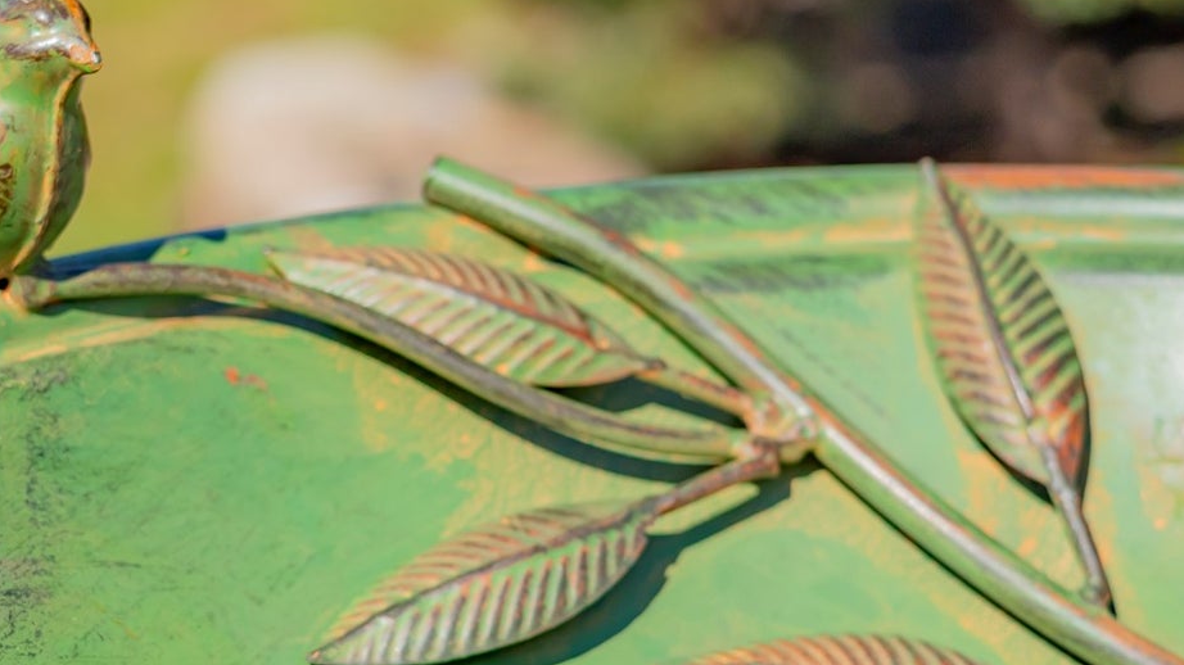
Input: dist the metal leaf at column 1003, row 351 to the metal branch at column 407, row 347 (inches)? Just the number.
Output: 4.2
